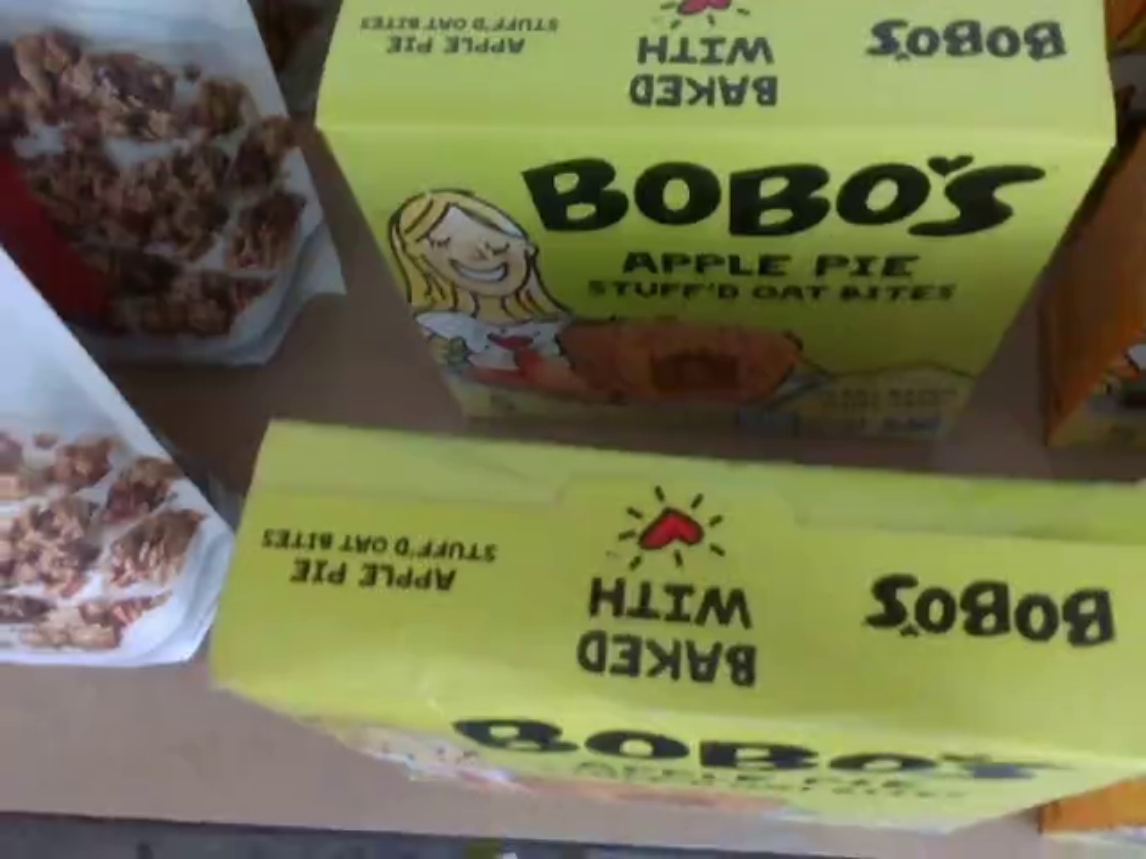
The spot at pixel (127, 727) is 0.000 m above the shelf.
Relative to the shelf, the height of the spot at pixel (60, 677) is 0.000 m.
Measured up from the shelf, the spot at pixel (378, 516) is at 0.153 m.
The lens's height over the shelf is 0.330 m.
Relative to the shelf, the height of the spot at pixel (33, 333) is 0.147 m.
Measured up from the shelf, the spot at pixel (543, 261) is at 0.104 m.
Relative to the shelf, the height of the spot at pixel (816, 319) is 0.079 m.
